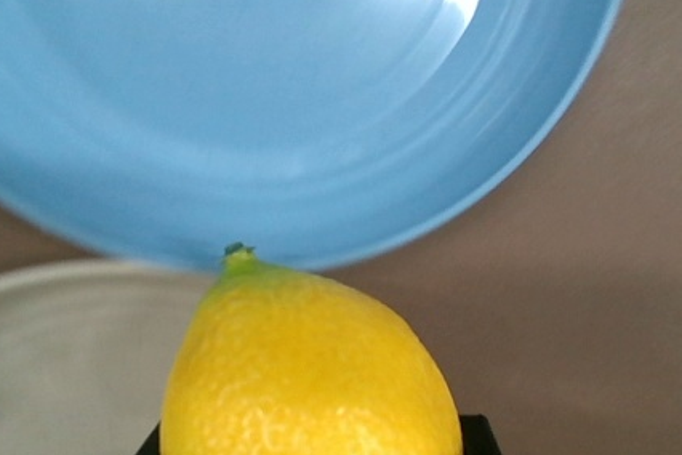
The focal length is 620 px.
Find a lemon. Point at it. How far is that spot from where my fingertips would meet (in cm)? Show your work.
Where the fingertips would meet: at (325, 436), depth ≈ 16.4 cm
Lemon: at (309, 433), depth ≈ 11.4 cm
Ahead = object depth − fingertip depth = 11.4 − 16.4 = -5.0 cm
Right of the fingertips ≈ 0.0 cm
Down from the fingertips ≈ -1.9 cm
Straight-line distance = √(ahead² + right² + down²) = √((-5.0)² + 0.0² + (-1.9)²) = 5.3 cm
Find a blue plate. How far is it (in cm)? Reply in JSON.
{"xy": [181, 39], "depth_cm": 16.3}
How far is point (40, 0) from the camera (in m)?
0.159
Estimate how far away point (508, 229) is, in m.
0.189
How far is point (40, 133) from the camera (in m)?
0.157
